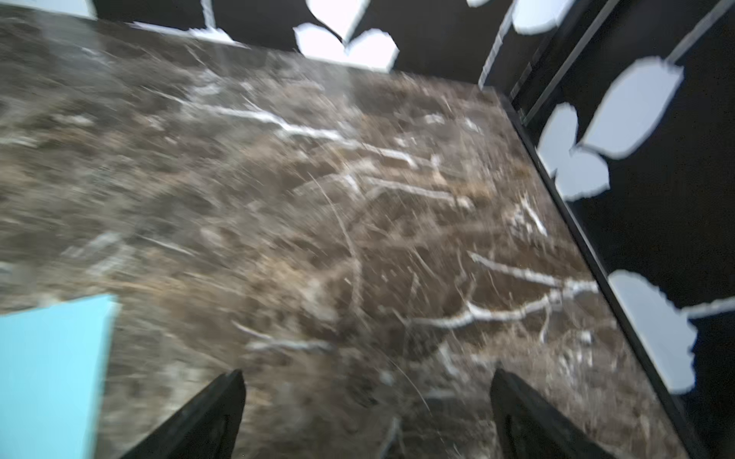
What is the remaining forward travel for the fingers to reach the pale blue paper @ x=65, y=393? Roughly is fine.
0.02m

Operator here: in the gripper camera, should I jog up or down to aim at the pale blue paper?
down

How far does the pale blue paper sit to either side of the jaws? Roughly is fine.
left 0.15m

